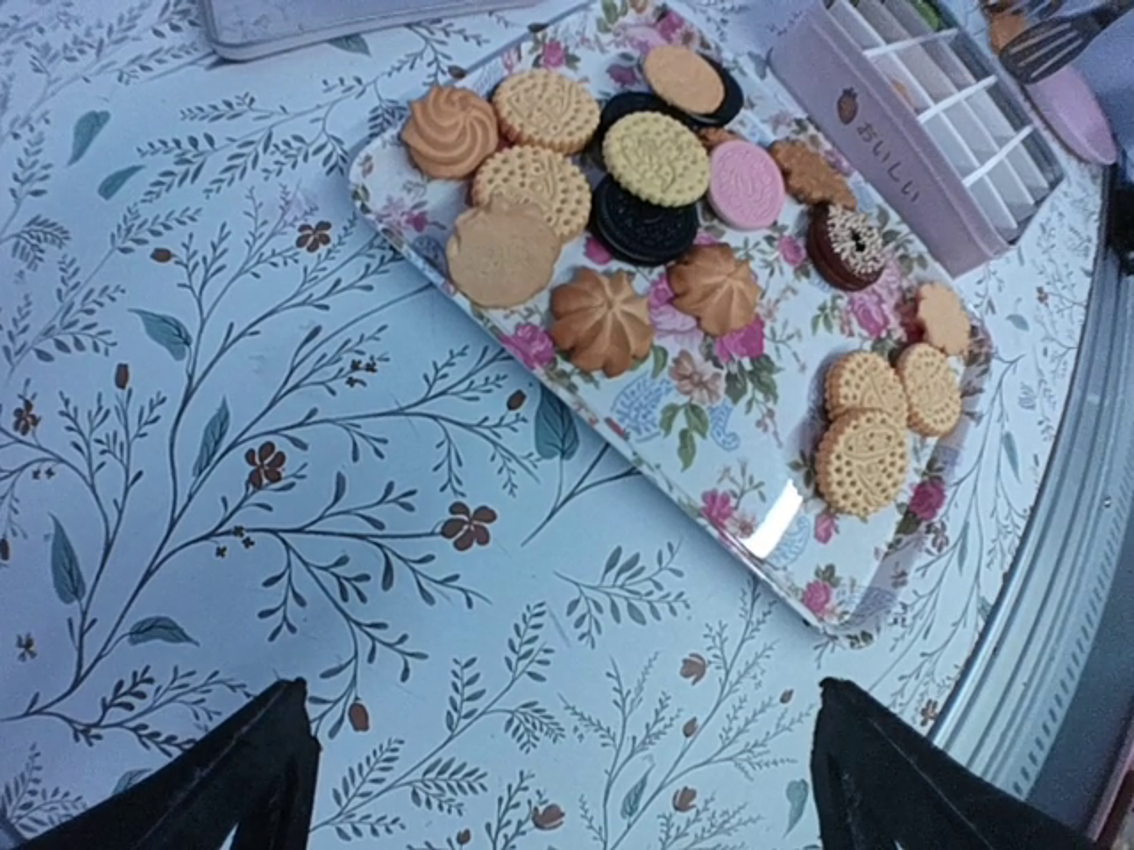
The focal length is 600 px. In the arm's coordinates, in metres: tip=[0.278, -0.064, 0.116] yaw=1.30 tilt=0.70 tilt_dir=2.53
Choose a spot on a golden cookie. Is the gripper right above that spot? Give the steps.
Golden cookie: pixel (656, 158)
Spot straight below the gripper: (477, 630)
Offset right in the image ≈ 0.066 m
Offset up in the image ≈ 0.185 m
Image right, in the arm's axes = (cos(yaw), sin(yaw)) = (cos(1.30), sin(1.30)) = (0.267, 0.964)
Image up, in the arm's axes = (-sin(yaw), cos(yaw)) = (-0.964, 0.267)
Move = offset right × image right + offset up × image up = 0.066 × (0.267, 0.964) + 0.185 × (-0.964, 0.267) = (-0.161, 0.113) m
Goal = tip + move = (0.278, -0.064) + (-0.161, 0.113) = (0.117, 0.049) m
Length of the move = √((-0.161)² + 0.113²) = 0.197 m
Lined up (within 0.02 m)? 0.197 ≥ 0.02, so no
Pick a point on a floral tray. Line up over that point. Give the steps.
Floral tray: pixel (718, 417)
Spot straight below the gripper: (477, 630)
Offset right in the image ≈ 0.096 m
Offset up in the image ≈ 0.081 m
Image right, in the arm's axes = (cos(yaw), sin(yaw)) = (cos(1.30), sin(1.30)) = (0.267, 0.964)
Image up, in the arm's axes = (-sin(yaw), cos(yaw)) = (-0.964, 0.267)
Move = offset right × image right + offset up × image up = 0.096 × (0.267, 0.964) + 0.081 × (-0.964, 0.267) = (-0.052, 0.114) m
Goal = tip + move = (0.278, -0.064) + (-0.052, 0.114) = (0.226, 0.050) m
Length of the move = √((-0.052)² + 0.114²) = 0.125 m
Lined up before the move (within 0.02 m)? 0.125 ≥ 0.02, so no
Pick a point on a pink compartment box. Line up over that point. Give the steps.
Pink compartment box: pixel (908, 98)
Spot straight below the gripper: (477, 630)
Offset right in the image ≈ 0.230 m
Offset up in the image ≈ 0.270 m
Image right, in the arm's axes = (cos(yaw), sin(yaw)) = (cos(1.30), sin(1.30)) = (0.267, 0.964)
Image up, in the arm's axes = (-sin(yaw), cos(yaw)) = (-0.964, 0.267)
Move = offset right × image right + offset up × image up = 0.230 × (0.267, 0.964) + 0.270 × (-0.964, 0.267) = (-0.199, 0.294) m
Goal = tip + move = (0.278, -0.064) + (-0.199, 0.294) = (0.079, 0.230) m
Length of the move = √((-0.199)² + 0.294²) = 0.355 m
Lined up before the move (within 0.02 m)? 0.355 ≥ 0.02, so no
